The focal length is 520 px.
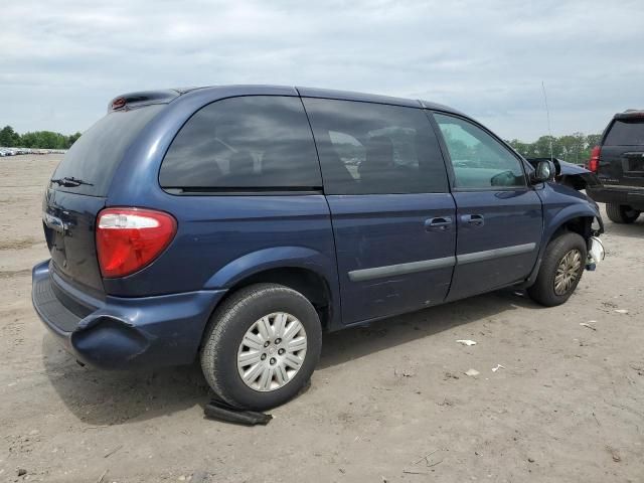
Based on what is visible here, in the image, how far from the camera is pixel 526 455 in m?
2.59

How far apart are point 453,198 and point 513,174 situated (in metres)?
0.93

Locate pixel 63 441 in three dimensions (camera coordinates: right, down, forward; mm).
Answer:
(-1328, 1027, 2682)

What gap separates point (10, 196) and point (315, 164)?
14267mm

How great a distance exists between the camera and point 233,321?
2.75 m

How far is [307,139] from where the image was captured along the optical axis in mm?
3123

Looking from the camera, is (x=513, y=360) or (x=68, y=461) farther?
(x=513, y=360)

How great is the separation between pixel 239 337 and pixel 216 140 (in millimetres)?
1068

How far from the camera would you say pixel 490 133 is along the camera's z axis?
4.33 meters

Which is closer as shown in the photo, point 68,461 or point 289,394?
point 68,461

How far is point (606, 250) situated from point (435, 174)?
16.2 ft

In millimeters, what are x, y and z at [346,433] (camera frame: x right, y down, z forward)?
(132, 1024, 2785)

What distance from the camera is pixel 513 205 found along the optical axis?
4.22 m

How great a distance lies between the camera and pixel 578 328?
4.37 meters

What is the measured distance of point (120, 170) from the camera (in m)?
2.59

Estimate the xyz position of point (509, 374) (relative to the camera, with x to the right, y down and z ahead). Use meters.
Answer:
(1.26, 0.90, 3.50)

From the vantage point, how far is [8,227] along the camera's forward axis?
9.06 metres

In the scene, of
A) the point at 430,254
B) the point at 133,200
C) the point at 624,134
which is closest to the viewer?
the point at 133,200

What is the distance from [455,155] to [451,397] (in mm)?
1787

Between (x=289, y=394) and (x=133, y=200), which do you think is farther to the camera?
(x=289, y=394)

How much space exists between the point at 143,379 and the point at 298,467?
4.51 ft

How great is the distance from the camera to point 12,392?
319 centimetres

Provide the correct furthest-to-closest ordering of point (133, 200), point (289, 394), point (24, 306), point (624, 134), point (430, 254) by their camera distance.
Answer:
point (624, 134) → point (24, 306) → point (430, 254) → point (289, 394) → point (133, 200)
